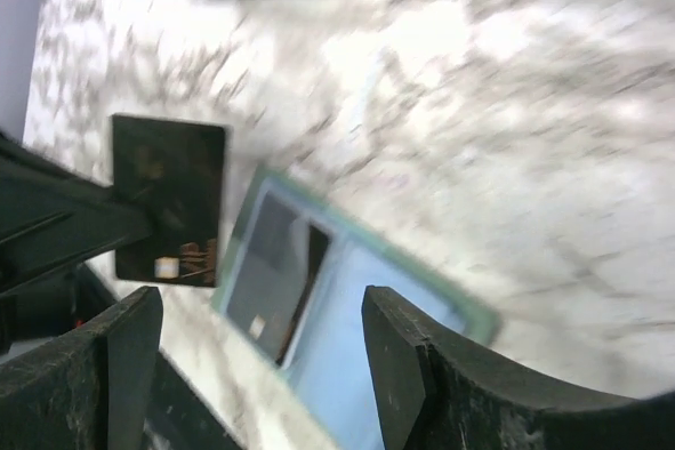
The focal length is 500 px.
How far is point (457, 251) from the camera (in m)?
0.209
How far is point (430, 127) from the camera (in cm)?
21.8
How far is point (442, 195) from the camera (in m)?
0.213
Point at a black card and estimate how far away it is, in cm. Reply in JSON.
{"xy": [169, 199], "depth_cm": 23.2}
